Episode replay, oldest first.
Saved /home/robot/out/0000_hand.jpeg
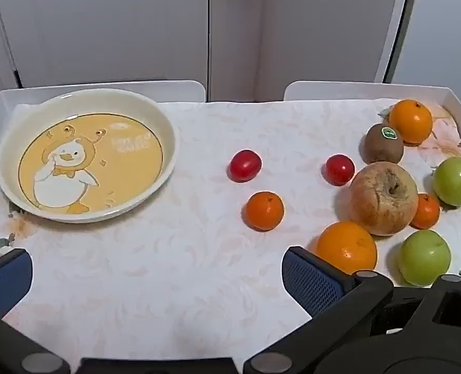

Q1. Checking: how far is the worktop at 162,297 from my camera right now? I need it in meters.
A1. The depth is 0.319 m.

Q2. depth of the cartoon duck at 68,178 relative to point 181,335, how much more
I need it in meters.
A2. About 0.091 m further away.

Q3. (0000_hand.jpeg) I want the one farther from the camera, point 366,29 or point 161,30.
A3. The more distant is point 161,30.

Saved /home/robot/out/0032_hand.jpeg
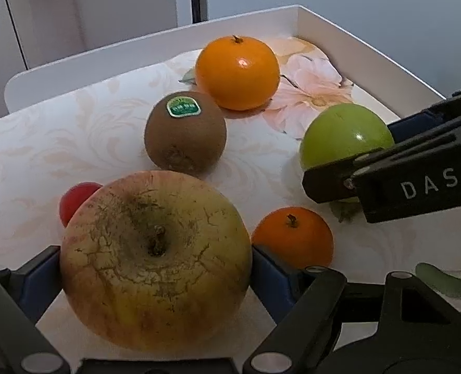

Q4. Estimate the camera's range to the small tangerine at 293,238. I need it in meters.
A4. Approximately 0.172 m.

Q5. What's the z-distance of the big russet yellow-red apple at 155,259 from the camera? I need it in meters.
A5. The big russet yellow-red apple at 155,259 sits about 0.124 m away.

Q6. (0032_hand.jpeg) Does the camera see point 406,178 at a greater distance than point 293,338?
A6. yes

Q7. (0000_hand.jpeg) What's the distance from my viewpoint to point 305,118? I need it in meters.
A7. Somewhere near 0.496 m.

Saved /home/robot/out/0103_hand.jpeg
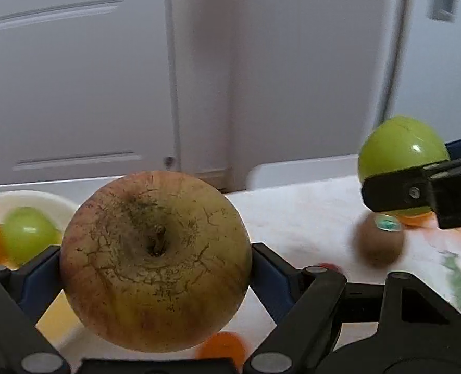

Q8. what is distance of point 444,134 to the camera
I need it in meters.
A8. I'd estimate 0.535 m.

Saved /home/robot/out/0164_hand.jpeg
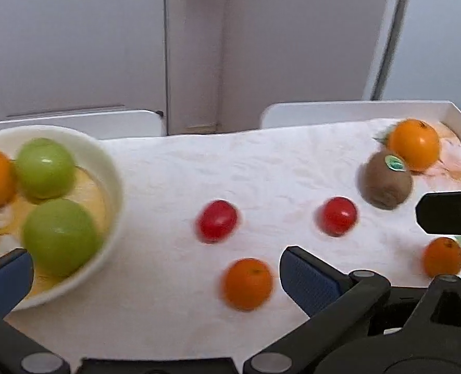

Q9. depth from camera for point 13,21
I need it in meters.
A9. It's roughly 1.005 m from the lens.

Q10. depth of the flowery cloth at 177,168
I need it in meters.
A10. About 0.367 m from the camera.

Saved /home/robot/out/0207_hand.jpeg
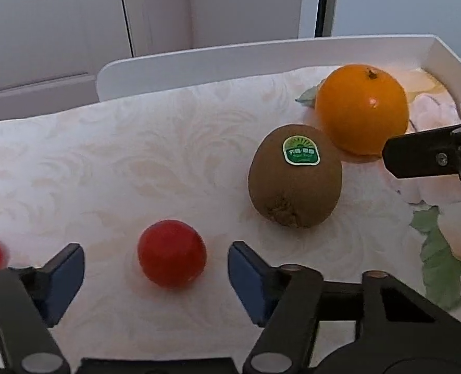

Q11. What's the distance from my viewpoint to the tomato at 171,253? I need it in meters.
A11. Around 0.170 m.

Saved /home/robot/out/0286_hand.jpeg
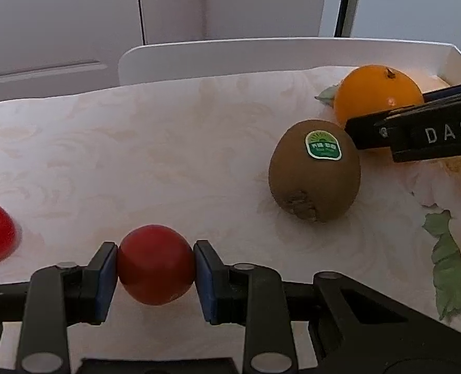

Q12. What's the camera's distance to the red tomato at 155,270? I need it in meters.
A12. Estimated at 0.135 m.

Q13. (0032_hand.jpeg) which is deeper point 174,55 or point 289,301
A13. Point 174,55, it's more distant.

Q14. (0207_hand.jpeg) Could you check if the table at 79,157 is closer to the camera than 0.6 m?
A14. yes

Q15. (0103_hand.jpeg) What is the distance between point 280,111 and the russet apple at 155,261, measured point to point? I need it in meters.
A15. ~0.753 m

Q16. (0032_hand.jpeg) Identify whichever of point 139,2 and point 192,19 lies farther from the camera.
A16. Point 139,2 is the farther one.

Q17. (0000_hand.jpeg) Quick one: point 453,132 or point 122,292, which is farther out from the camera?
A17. Point 453,132 lies farther out.

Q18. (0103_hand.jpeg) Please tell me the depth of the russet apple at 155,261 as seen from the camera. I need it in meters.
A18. It's about 0.121 m away.

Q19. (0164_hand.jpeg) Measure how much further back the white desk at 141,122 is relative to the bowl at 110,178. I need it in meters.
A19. The white desk at 141,122 is farther by 0.054 m.

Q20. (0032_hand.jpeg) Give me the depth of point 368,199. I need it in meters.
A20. Looks like 0.135 m.

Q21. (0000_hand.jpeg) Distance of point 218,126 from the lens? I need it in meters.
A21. Looks like 0.468 m.

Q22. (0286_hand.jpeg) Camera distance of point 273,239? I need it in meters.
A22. Estimated at 0.200 m.

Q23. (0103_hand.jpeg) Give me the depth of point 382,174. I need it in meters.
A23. 0.179 m from the camera.

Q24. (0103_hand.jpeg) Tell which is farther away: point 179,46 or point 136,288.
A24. That would be point 179,46.

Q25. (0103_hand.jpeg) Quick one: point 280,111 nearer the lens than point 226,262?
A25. no

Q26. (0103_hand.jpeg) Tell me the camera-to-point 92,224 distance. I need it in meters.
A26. Approximately 0.123 m.

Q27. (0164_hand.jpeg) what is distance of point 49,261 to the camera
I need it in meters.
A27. Roughly 0.239 m.

